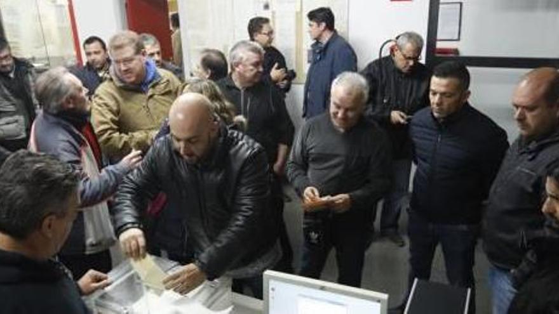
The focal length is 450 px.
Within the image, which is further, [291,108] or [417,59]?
[291,108]

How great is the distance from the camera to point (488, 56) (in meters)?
3.61

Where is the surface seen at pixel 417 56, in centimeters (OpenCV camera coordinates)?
(98, -71, 321)

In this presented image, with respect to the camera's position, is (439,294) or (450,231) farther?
(450,231)

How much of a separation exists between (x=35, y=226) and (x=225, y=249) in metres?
0.70

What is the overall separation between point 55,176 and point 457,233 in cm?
189

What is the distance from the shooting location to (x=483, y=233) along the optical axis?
2.04m

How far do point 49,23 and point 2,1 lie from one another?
46 centimetres

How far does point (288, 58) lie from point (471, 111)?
2625mm

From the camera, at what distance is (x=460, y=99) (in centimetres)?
218

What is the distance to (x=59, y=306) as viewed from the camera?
3.62 ft

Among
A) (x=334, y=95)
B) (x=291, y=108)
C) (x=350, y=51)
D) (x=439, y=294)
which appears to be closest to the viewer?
(x=439, y=294)

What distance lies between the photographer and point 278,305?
4.47ft

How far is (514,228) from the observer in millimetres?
1833

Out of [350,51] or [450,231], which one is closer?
[450,231]

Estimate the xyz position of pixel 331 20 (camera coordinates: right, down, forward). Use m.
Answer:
(0.45, -1.18, 3.93)

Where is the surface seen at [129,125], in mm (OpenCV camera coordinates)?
(-804, -166, 2430)

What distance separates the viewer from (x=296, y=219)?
4070 mm

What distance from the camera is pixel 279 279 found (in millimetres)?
1326

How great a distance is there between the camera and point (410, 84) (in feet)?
10.7

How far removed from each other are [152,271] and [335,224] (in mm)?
1062

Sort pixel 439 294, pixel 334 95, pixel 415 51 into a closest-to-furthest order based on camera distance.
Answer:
pixel 439 294, pixel 334 95, pixel 415 51

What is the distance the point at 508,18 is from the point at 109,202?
10.4 feet
